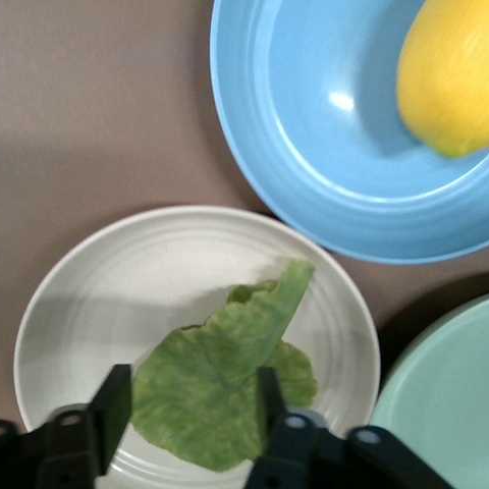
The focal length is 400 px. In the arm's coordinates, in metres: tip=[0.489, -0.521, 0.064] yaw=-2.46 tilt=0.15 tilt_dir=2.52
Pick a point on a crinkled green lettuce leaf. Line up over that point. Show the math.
Crinkled green lettuce leaf: at (221, 382)
Going straight down, the gripper lands at: (195, 339)
Error right in the image ~ 0.013 m
Error up in the image ~ -0.026 m
Image right, in the arm's axes = (cos(yaw), sin(yaw)) = (cos(-2.46), sin(-2.46)) = (-0.777, -0.630)
Image up, in the arm's axes = (-sin(yaw), cos(yaw)) = (0.630, -0.777)
Move = error right * image right + error up * image up = 0.013 * (-0.777, -0.630) + (-0.026) * (0.630, -0.777) = (-0.026, 0.012) m
Target = tip + move = (0.489, -0.521) + (-0.026, 0.012) = (0.463, -0.509) m
Length of the move = sqrt((-0.026)**2 + 0.012**2) = 0.029 m
Lined up already (within 0.02 m)? 0.029 >= 0.02, so no
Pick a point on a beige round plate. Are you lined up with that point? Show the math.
Beige round plate: at (92, 295)
Going straight down, the gripper lands at: (195, 339)
Error right in the image ~ -0.055 m
Error up in the image ~ 0.026 m
Image right, in the arm's axes = (cos(yaw), sin(yaw)) = (cos(-2.46), sin(-2.46)) = (-0.777, -0.630)
Image up, in the arm's axes = (-sin(yaw), cos(yaw)) = (0.630, -0.777)
Move = error right * image right + error up * image up = -0.055 * (-0.777, -0.630) + 0.026 * (0.630, -0.777) = (0.059, 0.014) m
Target = tip + move = (0.489, -0.521) + (0.059, 0.014) = (0.548, -0.507) m
Length of the move = sqrt(0.059**2 + 0.014**2) = 0.061 m
Lined up (within 0.02 m)? 0.061 >= 0.02, so no
